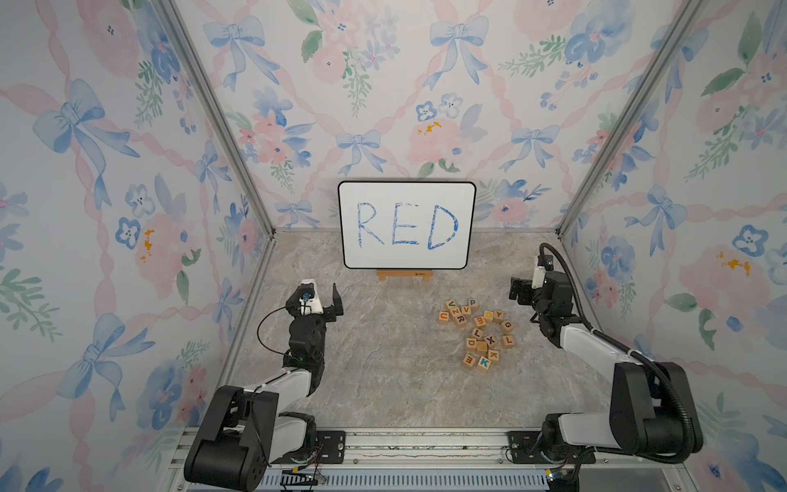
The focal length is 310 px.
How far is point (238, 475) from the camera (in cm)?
40.7
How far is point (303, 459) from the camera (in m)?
0.704
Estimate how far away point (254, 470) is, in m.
0.420
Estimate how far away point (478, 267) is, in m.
1.127
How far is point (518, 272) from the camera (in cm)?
110.7
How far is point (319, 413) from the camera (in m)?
0.811
